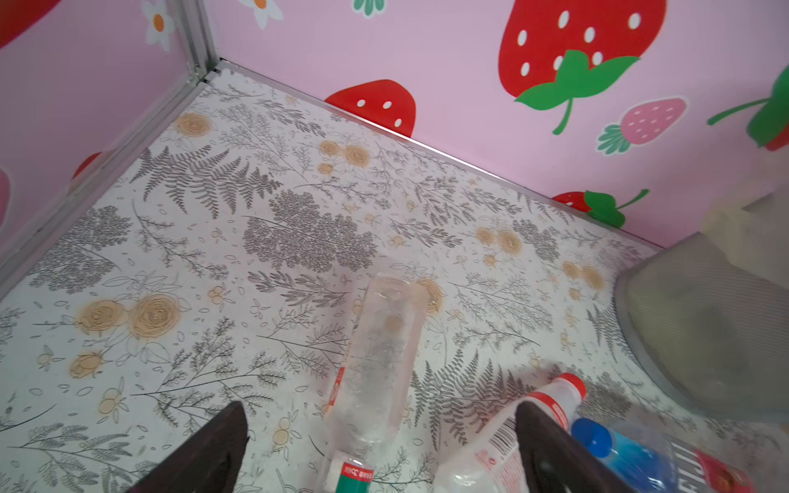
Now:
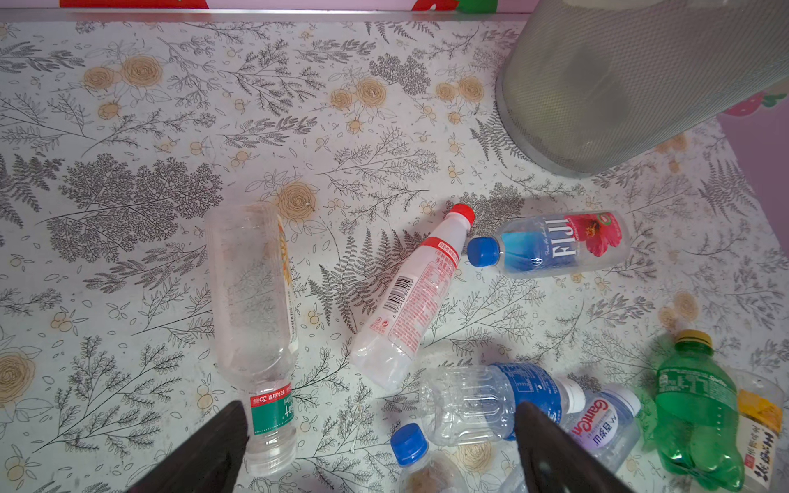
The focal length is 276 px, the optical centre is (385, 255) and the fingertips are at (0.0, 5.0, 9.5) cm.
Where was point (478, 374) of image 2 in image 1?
out of view
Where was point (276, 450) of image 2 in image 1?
out of view
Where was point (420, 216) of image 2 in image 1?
[527, 365]
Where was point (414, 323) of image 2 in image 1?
[520, 478]
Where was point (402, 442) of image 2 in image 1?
out of view
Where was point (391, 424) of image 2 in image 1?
out of view
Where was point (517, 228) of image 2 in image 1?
[634, 433]
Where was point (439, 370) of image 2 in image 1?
out of view
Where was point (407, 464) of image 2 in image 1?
out of view
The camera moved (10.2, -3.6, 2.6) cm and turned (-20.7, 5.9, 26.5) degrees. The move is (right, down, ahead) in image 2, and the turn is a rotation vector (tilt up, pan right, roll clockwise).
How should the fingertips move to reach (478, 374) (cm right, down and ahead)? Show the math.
Same point in image 1: out of view, so can't triangulate
Estimated depth ≈ 25.8 cm
Right of the camera ≈ 8.8 cm
Down from the camera ≈ 10.4 cm
From the fingertips = (right, down, depth) − fingertips = (8.8, 10.4, 25.8) − (0.0, 5.0, 9.5) = (8.8, 5.4, 16.3) cm
Between the fingers? no
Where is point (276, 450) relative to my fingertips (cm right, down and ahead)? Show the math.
Same point in image 1: out of view, so can't triangulate
Estimated depth ≈ 21.7 cm
Right of the camera ≈ -8.5 cm
Down from the camera ≈ 14.3 cm
From the fingertips = (right, down, depth) − fingertips = (-8.5, 14.3, 21.7) − (0.0, 5.0, 9.5) = (-8.5, 9.3, 12.2) cm
Between the fingers? no
